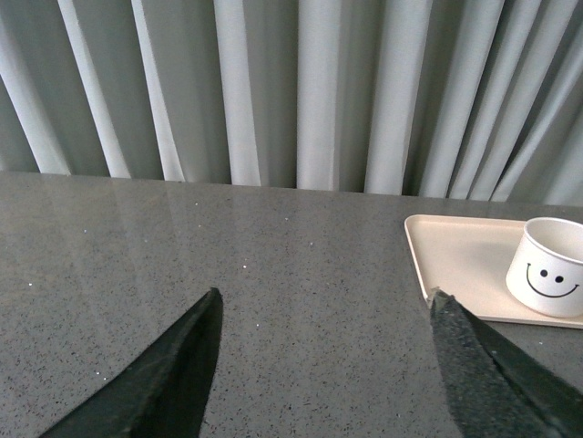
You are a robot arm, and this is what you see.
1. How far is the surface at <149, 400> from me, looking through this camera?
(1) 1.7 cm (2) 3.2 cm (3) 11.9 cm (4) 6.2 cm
(4) 6.2 cm
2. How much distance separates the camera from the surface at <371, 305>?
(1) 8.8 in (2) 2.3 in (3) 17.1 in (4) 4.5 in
(3) 17.1 in
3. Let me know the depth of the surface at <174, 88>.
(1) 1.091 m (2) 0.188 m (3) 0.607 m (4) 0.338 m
(3) 0.607 m
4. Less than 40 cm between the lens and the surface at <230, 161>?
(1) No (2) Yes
(1) No
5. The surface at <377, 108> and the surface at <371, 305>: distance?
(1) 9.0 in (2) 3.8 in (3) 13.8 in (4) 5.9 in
(3) 13.8 in
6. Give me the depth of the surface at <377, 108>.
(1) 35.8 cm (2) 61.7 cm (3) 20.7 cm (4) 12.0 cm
(2) 61.7 cm
